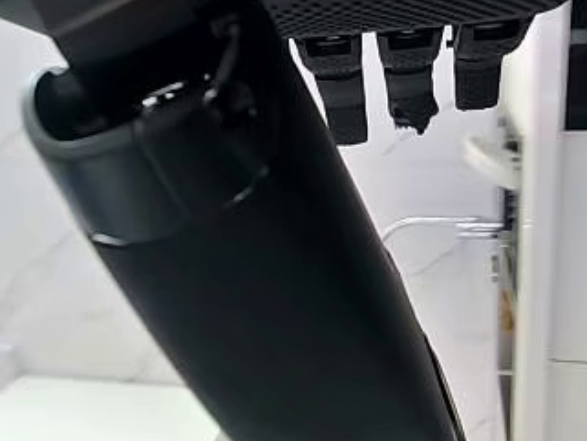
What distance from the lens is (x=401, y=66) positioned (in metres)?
0.15

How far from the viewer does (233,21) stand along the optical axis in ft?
0.19

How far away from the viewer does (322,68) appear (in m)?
0.15

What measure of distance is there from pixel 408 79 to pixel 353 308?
0.10 m

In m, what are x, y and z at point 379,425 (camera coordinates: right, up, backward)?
(0.012, -0.029, -0.082)

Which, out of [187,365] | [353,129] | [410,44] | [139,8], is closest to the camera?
[139,8]

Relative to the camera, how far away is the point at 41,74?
0.06 m

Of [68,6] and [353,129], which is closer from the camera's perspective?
[68,6]

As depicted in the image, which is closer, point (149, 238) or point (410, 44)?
point (149, 238)

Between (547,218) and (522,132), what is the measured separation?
0.430 ft

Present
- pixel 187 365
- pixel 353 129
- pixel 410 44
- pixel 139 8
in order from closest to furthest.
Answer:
1. pixel 139 8
2. pixel 187 365
3. pixel 410 44
4. pixel 353 129

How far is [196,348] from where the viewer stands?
74mm

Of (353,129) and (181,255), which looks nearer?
(181,255)

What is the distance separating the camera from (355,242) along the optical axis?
2.87 inches

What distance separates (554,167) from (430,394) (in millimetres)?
764

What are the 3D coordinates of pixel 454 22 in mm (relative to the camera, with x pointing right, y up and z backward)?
(26, 33, -87)

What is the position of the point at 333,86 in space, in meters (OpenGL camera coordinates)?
(0.012, 0.039, -0.157)

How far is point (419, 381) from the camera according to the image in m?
0.08

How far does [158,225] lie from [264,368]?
2.5 centimetres

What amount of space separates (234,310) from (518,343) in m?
0.90

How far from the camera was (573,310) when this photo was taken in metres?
0.84

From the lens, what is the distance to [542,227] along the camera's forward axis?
30.99 inches

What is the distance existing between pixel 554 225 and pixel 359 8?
2.642 ft
